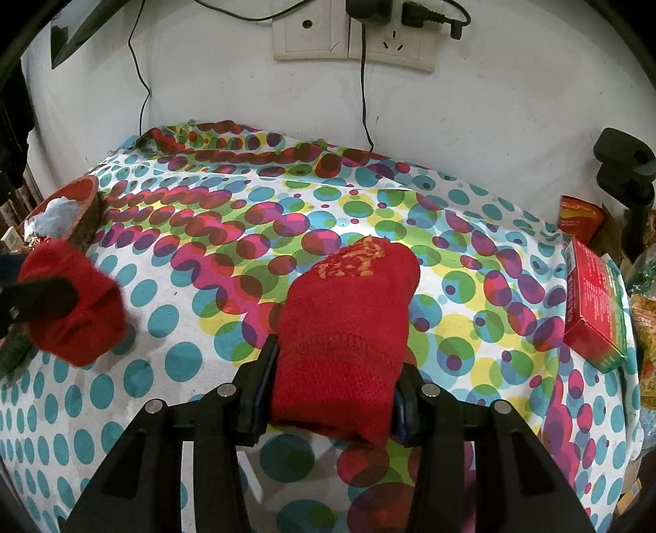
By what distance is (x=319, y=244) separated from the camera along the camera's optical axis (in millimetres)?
175

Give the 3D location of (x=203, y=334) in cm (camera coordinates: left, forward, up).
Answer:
(7.1, 13.0, -3.2)

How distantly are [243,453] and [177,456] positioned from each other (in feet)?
0.145

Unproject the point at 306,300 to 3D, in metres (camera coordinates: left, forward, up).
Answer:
(0.008, 0.098, -0.009)

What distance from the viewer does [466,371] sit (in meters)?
0.116

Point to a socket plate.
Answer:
(352, 37)

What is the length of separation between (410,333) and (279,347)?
75mm

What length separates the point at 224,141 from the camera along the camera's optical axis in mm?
291

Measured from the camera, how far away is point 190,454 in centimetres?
8.7

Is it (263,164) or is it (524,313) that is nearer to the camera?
(524,313)

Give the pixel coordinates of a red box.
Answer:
(594, 308)

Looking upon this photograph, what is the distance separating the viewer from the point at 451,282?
0.153 m

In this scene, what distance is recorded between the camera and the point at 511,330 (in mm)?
130

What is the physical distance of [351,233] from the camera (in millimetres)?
182

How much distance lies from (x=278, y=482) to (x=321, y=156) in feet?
0.876

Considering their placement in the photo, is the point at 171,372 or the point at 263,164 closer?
the point at 171,372

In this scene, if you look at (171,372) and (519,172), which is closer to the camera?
(171,372)

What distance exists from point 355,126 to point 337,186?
0.084 meters

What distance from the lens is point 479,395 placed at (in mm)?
107
